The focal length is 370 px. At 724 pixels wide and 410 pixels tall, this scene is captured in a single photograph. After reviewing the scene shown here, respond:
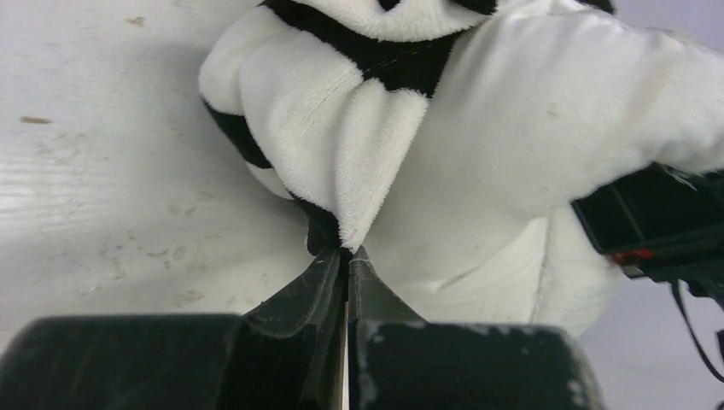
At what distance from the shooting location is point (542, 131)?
160 millimetres

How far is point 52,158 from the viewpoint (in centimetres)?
21.2

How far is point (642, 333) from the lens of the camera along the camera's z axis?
0.653m

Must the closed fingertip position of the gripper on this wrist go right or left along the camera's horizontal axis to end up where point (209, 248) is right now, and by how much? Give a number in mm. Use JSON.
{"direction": "left", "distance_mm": 108}

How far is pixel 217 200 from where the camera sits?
0.283 m

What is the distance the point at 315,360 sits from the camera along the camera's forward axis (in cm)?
7.4

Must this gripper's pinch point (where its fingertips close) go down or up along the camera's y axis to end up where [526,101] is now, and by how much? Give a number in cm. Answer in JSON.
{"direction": "up", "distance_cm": 6.4}

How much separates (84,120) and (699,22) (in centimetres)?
81.4

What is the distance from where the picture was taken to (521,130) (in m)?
0.162

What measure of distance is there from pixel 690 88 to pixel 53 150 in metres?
0.318

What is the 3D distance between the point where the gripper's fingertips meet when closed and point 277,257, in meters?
0.185

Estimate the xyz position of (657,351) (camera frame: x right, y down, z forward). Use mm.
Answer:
(523, 249, 640)

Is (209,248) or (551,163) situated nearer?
(551,163)

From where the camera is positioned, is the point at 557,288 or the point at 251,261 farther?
the point at 251,261

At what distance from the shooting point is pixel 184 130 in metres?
0.267

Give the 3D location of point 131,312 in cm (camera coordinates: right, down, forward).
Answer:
(-14.9, 6.7, 23.8)

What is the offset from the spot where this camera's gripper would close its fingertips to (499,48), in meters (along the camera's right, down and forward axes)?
(0.066, -0.088, 0.012)

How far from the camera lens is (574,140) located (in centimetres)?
15.8

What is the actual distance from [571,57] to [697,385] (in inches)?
29.37

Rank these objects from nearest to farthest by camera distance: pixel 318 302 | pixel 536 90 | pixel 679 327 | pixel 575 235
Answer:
pixel 318 302
pixel 536 90
pixel 575 235
pixel 679 327

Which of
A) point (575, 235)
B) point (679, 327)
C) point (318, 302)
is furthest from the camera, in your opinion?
point (679, 327)

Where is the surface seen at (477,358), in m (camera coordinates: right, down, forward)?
(0.010, 0.013, 0.032)

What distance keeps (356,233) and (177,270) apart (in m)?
0.186

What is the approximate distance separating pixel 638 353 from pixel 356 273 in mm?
785

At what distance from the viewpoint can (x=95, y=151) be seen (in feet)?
0.745

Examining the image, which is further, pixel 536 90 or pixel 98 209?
pixel 98 209

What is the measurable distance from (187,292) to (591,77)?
0.272m
